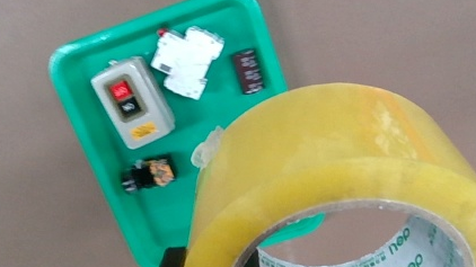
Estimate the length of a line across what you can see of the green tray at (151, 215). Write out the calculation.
Physical span: about 26.3 cm
Edge pixels: (92, 166), (283, 78)
Apparent span = sqrt((283 - 92)^2 + (166 - 78)^2) = 210 px
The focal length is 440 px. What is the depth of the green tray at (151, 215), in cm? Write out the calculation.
Depth = focal length * physical span / apparent span = 440 * 26.3 / 210 = 55.1 cm
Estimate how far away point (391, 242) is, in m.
0.185
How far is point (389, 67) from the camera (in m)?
0.542
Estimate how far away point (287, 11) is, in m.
0.525
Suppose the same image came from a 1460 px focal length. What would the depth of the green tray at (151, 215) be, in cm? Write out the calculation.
Depth = focal length * physical span / apparent span = 1460 * 26.3 / 210 = 182.8 cm
